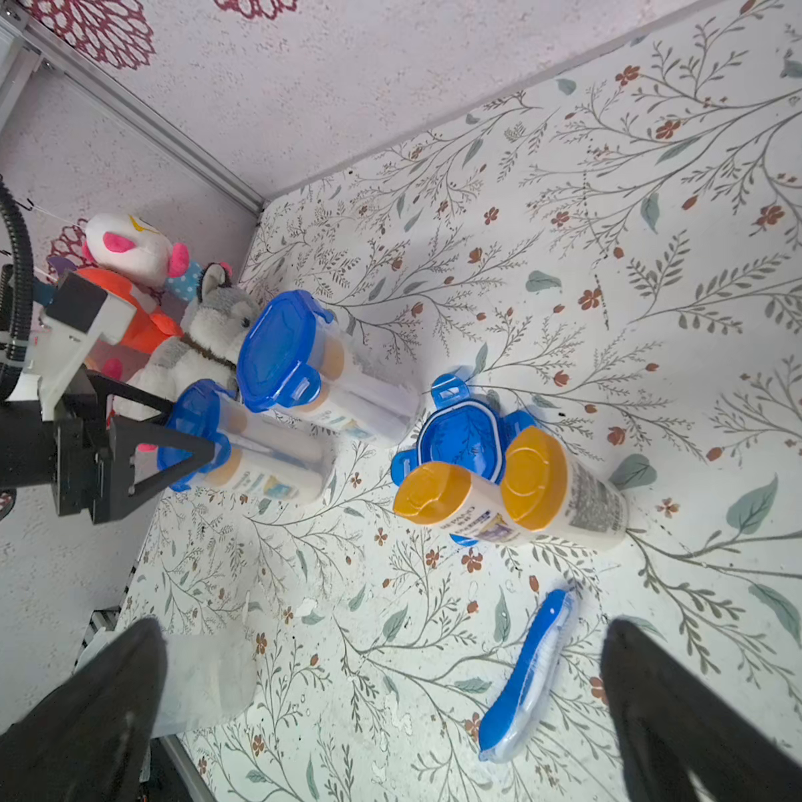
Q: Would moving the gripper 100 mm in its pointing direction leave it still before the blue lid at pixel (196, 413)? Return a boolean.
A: True
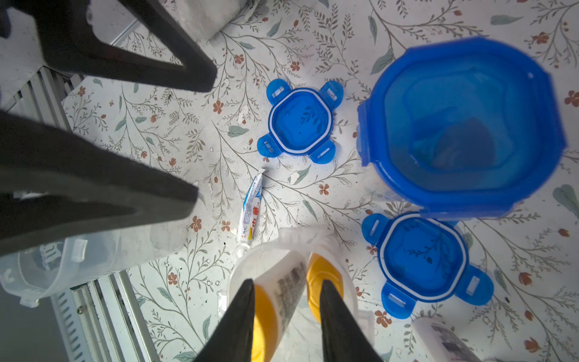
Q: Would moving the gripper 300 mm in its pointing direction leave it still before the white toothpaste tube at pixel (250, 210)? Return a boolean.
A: False
